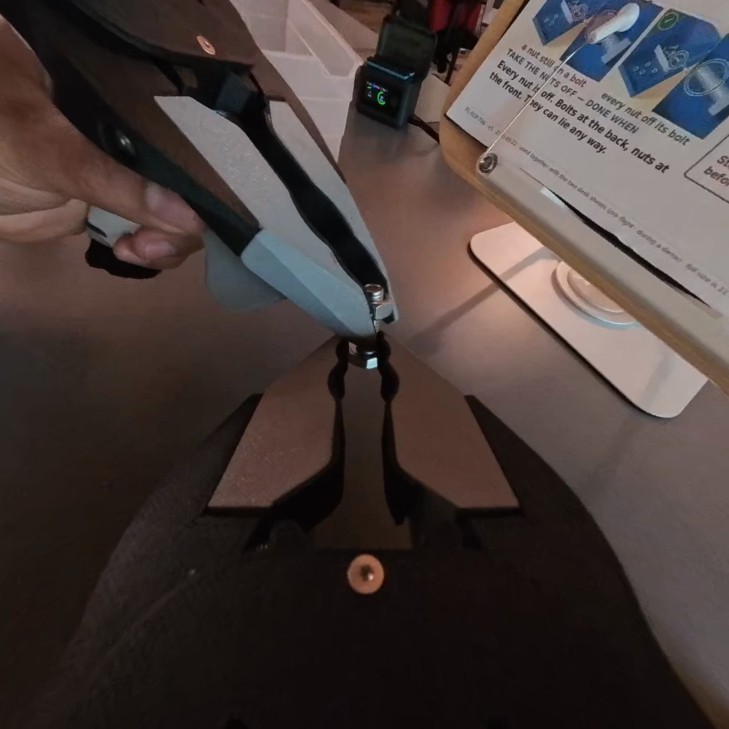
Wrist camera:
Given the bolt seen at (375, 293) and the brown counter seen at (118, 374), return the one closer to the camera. The bolt
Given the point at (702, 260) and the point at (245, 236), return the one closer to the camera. The point at (245, 236)
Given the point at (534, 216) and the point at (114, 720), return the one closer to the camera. The point at (114, 720)
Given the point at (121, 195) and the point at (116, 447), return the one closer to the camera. The point at (121, 195)
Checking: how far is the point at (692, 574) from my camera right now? 17.5 cm
